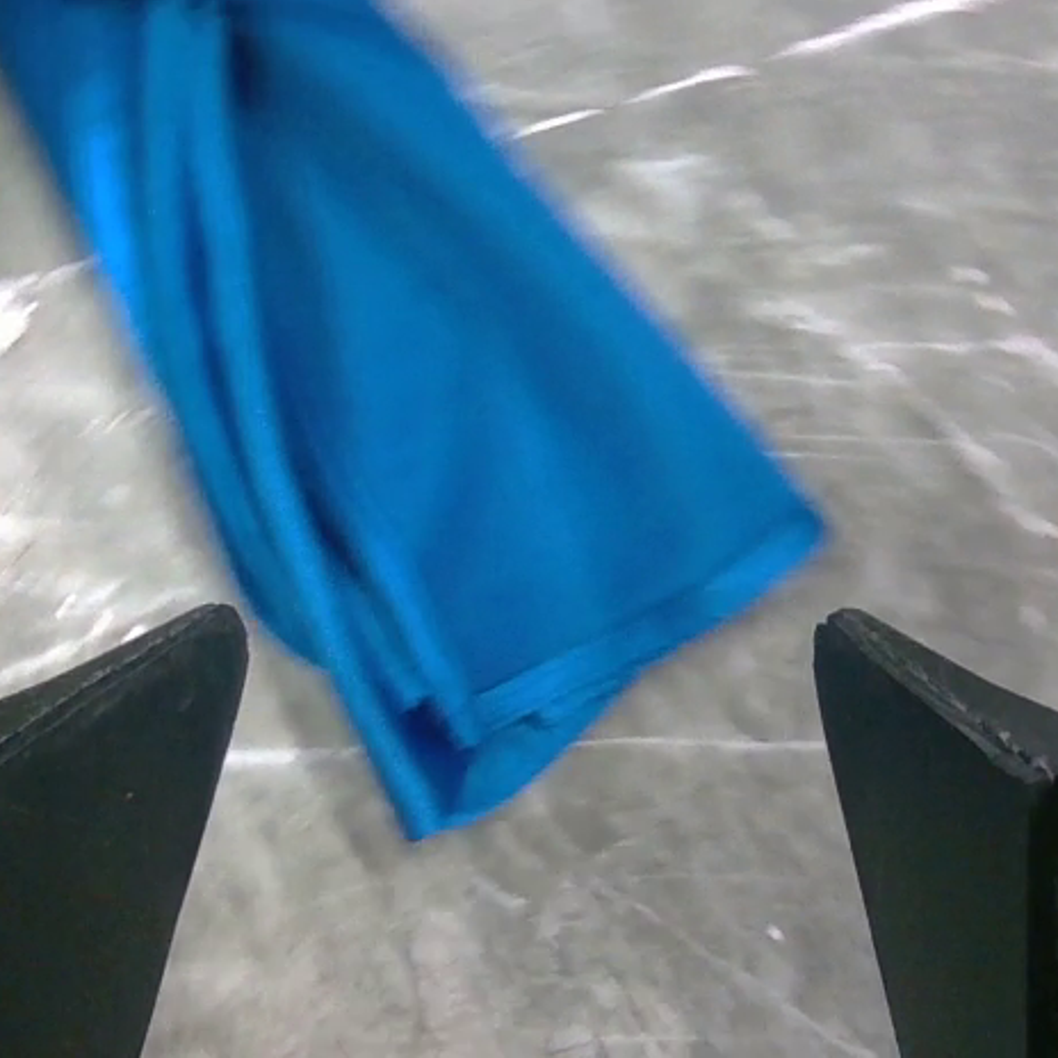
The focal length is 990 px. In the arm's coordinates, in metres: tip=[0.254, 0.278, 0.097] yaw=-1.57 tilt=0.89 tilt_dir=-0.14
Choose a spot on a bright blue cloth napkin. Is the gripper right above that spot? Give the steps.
Bright blue cloth napkin: pixel (505, 509)
Going straight down, the gripper lands at: (482, 590)
Gap right in the image: about 0.005 m
Gap up in the image: about 0.019 m
Image right, in the arm's axes = (cos(yaw), sin(yaw)) = (cos(-1.57), sin(-1.57)) = (0.001, -1.000)
Image up, in the arm's axes = (-sin(yaw), cos(yaw)) = (1.000, 0.001)
Move = gap right * image right + gap up * image up = 0.005 * (0.001, -1.000) + 0.019 * (1.000, 0.001) = (0.019, -0.005) m
New position = tip + move = (0.254, 0.278) + (0.019, -0.005) = (0.273, 0.273) m
Length of the move = sqrt(0.019^2 + (-0.005)^2) = 0.01965 m
Lined up (within 0.02 m)? 0.01965 < 0.02, so yes
